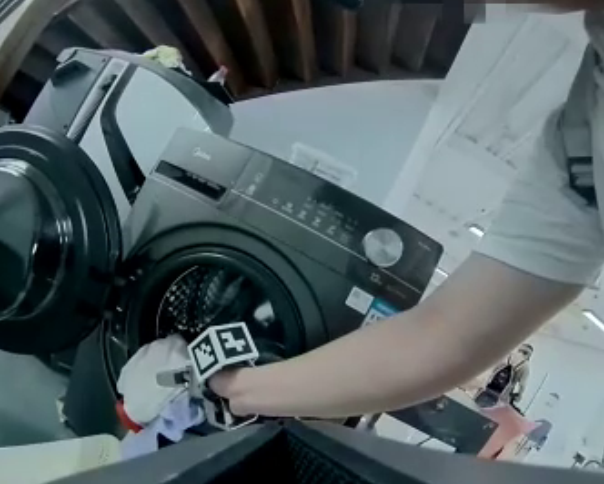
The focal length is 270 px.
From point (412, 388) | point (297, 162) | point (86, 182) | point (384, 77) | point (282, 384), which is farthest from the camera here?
point (384, 77)

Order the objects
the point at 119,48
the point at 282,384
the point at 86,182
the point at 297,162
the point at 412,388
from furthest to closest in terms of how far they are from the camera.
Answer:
1. the point at 119,48
2. the point at 297,162
3. the point at 86,182
4. the point at 282,384
5. the point at 412,388

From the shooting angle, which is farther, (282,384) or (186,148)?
(186,148)

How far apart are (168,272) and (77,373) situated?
38.8 cm

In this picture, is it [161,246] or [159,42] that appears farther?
[159,42]

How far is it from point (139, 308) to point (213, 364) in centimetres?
25.8

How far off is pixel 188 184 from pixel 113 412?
547mm

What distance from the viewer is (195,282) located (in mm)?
585

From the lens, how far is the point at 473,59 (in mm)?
1453

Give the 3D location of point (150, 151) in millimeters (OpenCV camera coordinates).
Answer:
(-434, -273, 719)

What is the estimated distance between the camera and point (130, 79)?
0.694 metres

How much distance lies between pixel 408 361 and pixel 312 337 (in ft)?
0.712

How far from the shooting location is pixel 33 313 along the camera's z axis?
38.5cm

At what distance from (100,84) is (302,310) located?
900mm

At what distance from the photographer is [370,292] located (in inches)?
17.63

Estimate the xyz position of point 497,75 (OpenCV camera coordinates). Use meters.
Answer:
(1.401, -1.218, 1.643)

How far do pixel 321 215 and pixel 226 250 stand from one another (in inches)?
7.16

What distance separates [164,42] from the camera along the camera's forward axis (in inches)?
54.35

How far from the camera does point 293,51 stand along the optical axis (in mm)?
1679

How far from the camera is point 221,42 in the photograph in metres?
1.532

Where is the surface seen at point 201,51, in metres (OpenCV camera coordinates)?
(-0.616, -1.246, 1.544)

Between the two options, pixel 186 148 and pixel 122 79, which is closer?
pixel 186 148

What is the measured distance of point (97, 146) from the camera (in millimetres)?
667
